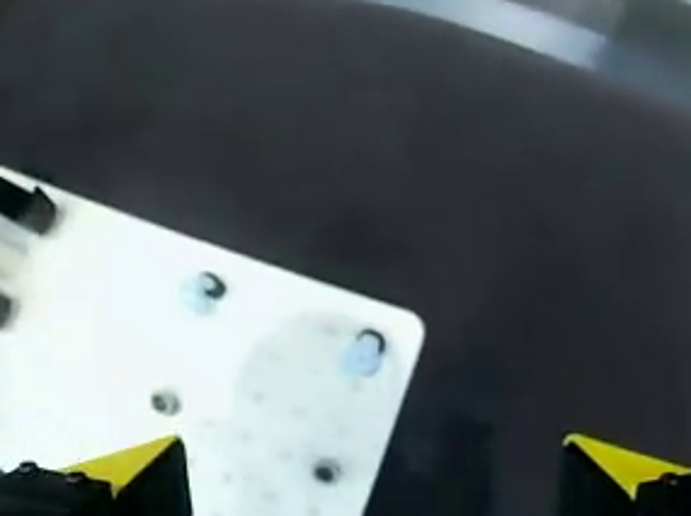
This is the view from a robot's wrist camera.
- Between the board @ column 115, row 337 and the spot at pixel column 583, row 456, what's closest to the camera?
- the spot at pixel column 583, row 456
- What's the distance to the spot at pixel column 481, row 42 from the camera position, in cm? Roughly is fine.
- 28cm
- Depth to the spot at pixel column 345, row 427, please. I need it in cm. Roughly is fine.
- 21cm
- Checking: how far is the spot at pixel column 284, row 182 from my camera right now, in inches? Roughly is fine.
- 10in
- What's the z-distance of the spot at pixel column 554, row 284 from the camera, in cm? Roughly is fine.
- 23cm
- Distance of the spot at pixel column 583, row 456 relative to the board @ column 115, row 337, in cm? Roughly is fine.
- 22cm
